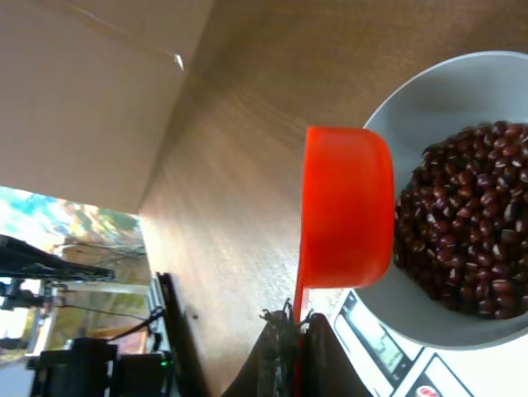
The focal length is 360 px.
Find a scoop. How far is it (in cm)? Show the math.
Location: (348, 171)
Edges: (342, 287), (353, 128)
Span in the image = sqrt((353 - 342)^2 + (287 - 128)^2) = 159 px
Actual span: about 5.0 cm
Distance from the camera = focal length * actual span / span in the image = 360 * 5.0 / 159 = 11.3 cm
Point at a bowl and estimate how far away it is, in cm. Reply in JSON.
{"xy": [488, 87], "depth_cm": 15.7}
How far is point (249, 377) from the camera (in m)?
0.061
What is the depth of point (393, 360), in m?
0.221
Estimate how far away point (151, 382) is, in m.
0.436
